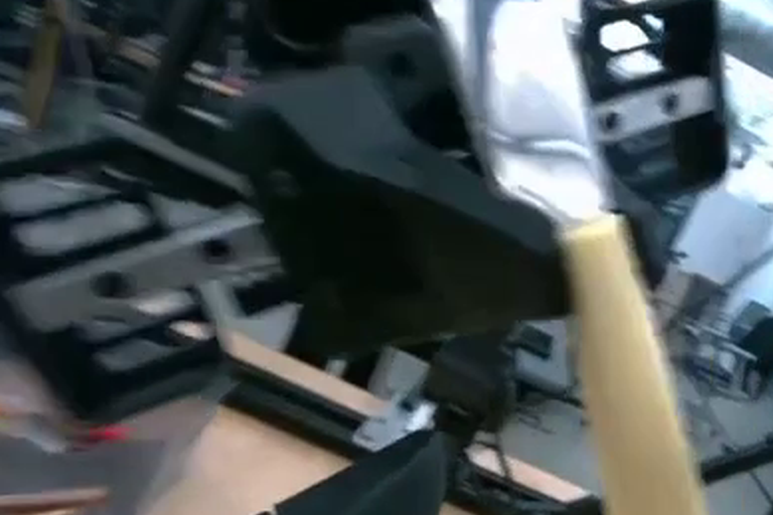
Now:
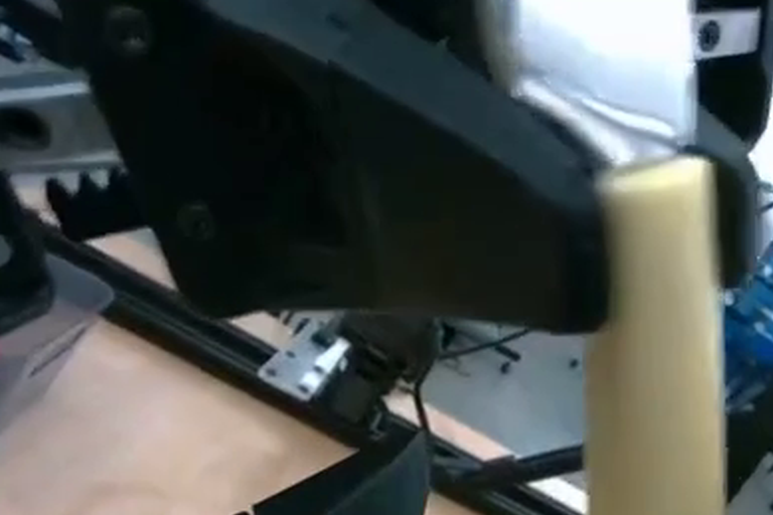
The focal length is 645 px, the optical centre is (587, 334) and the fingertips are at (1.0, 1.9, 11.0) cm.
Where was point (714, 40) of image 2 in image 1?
[675, 106]
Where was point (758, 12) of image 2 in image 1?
[704, 79]
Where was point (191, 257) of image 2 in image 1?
[321, 319]
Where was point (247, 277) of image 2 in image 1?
[359, 325]
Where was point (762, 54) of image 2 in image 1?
[714, 104]
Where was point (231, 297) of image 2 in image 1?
[349, 341]
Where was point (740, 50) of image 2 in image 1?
[696, 112]
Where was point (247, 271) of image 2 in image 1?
[359, 321]
